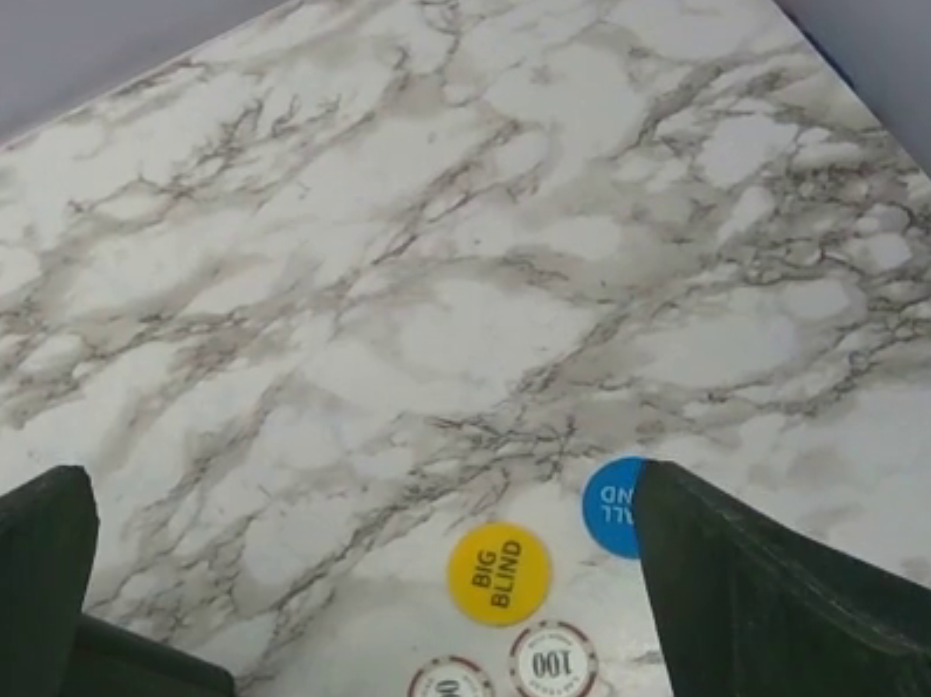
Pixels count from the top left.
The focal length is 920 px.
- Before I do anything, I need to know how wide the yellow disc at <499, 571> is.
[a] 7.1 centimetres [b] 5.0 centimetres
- b
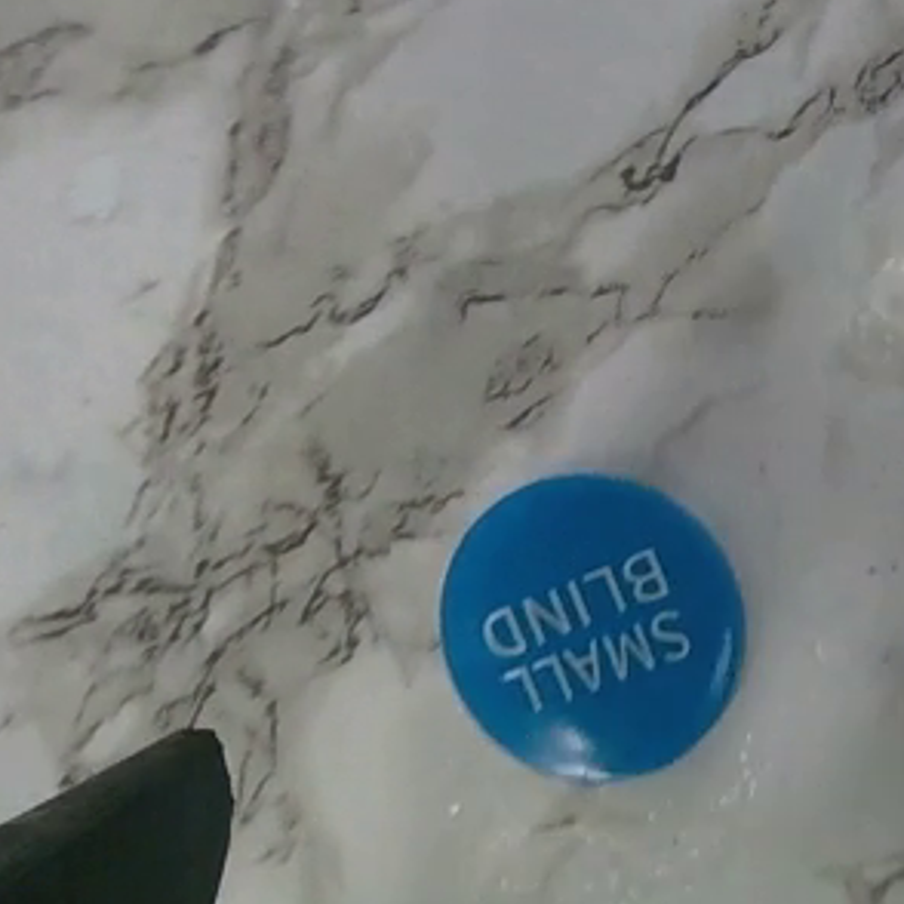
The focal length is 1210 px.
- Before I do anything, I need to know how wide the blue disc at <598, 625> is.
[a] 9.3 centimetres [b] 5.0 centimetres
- b
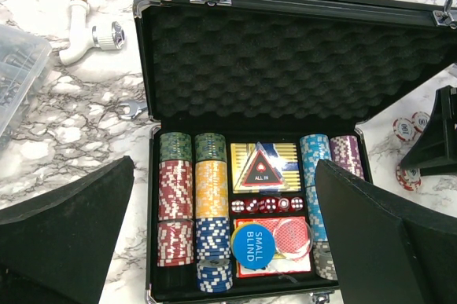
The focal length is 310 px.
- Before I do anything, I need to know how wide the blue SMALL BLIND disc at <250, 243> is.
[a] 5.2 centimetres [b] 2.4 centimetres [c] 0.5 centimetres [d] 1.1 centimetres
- a
